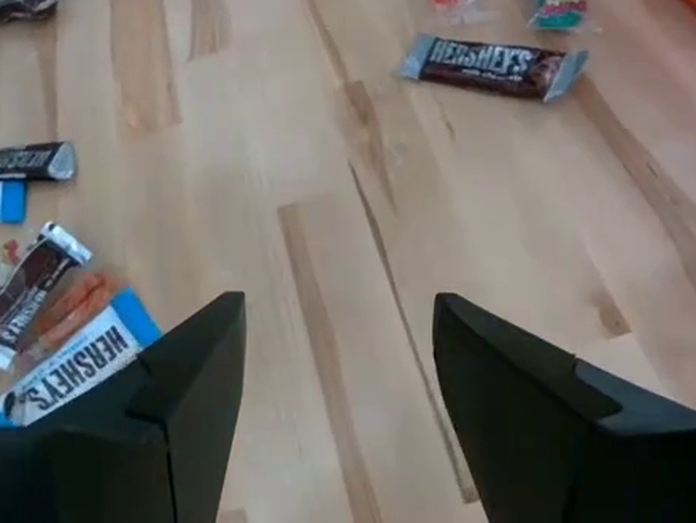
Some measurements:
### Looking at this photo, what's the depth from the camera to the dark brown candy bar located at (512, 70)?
~10.5 inches

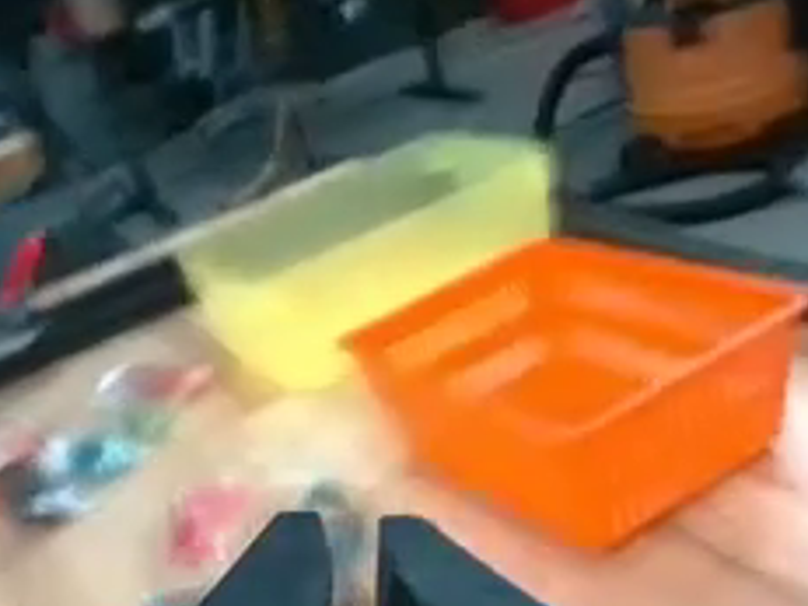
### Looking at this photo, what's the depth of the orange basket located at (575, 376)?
~19.6 inches

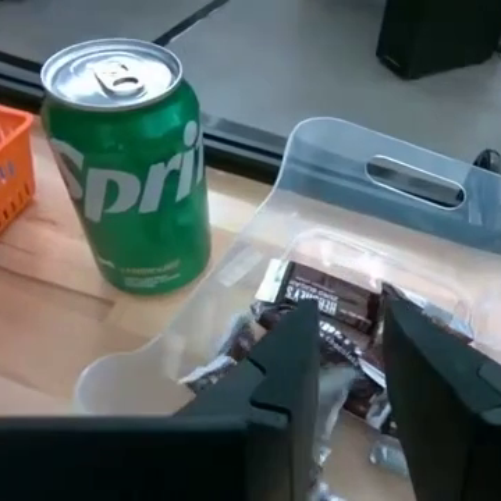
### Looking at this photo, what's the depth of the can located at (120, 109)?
~6.7 inches

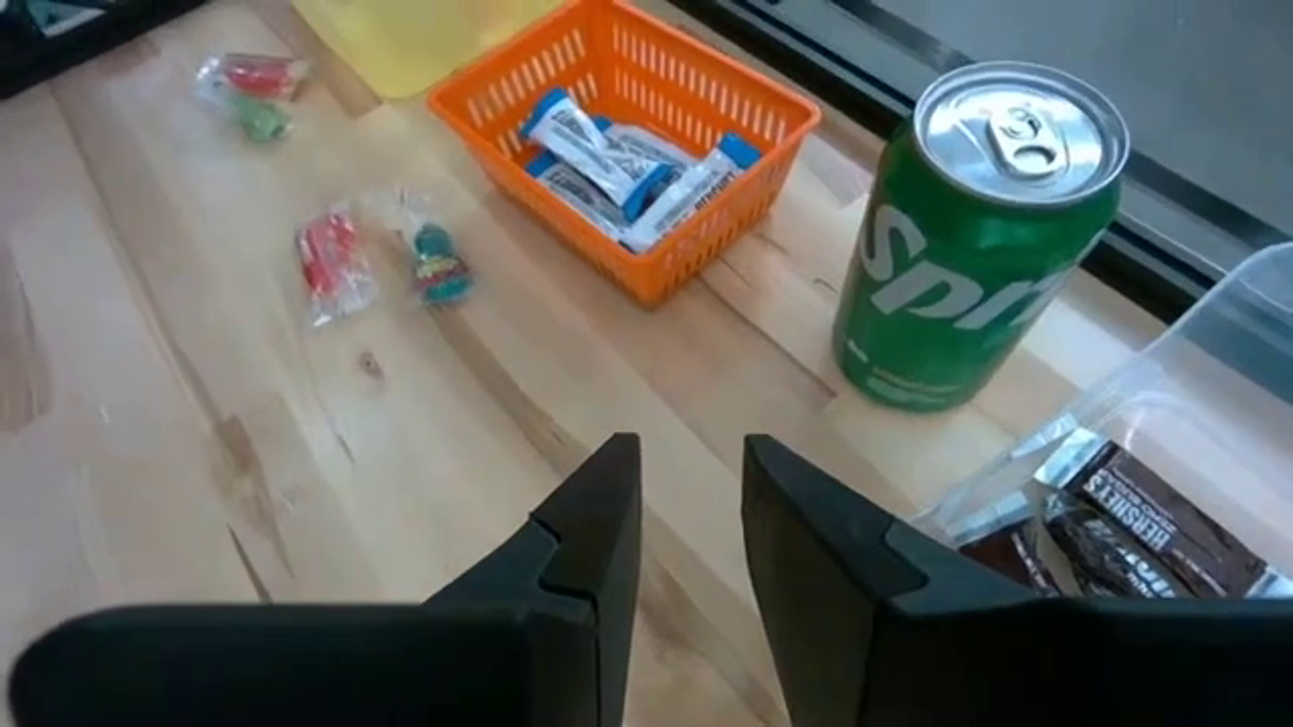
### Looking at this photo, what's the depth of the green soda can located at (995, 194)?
~6.5 inches

